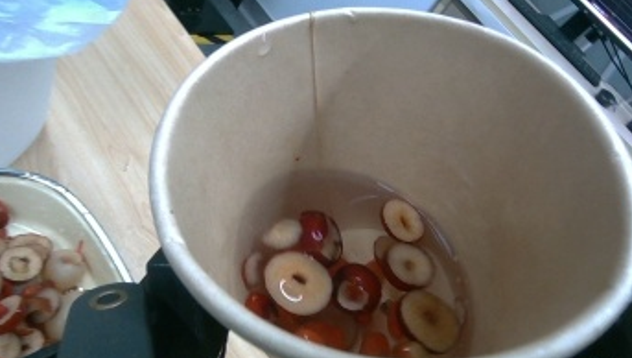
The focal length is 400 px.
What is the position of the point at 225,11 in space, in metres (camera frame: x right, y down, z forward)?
(-0.391, -0.724, 1.771)

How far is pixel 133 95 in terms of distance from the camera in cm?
45.7

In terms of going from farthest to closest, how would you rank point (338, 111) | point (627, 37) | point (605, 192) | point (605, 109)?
point (627, 37) → point (605, 109) → point (338, 111) → point (605, 192)

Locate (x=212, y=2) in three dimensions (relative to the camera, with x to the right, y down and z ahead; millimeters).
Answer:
(-441, -755, 1752)

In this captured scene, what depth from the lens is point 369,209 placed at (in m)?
0.148

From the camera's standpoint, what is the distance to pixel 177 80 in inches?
19.94

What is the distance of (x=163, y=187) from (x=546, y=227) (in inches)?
3.09

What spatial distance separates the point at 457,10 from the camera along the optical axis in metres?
1.309

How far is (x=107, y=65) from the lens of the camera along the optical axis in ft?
1.522

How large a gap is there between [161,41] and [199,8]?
4.008 ft

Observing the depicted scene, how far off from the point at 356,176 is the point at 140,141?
0.346 meters

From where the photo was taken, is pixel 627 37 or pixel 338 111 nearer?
pixel 338 111

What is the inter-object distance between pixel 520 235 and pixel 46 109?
39.5 cm

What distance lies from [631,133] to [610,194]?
1.489 m

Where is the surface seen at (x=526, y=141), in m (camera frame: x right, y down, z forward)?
(0.049, -0.009, 0.092)

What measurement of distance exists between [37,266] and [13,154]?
0.600 feet

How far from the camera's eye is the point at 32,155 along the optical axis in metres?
0.356

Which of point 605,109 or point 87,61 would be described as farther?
point 605,109

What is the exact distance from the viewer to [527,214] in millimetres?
92

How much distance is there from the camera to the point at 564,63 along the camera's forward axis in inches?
50.88

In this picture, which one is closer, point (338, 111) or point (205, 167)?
point (205, 167)

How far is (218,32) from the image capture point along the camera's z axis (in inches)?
65.57

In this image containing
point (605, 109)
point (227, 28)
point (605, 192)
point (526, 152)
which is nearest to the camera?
point (605, 192)
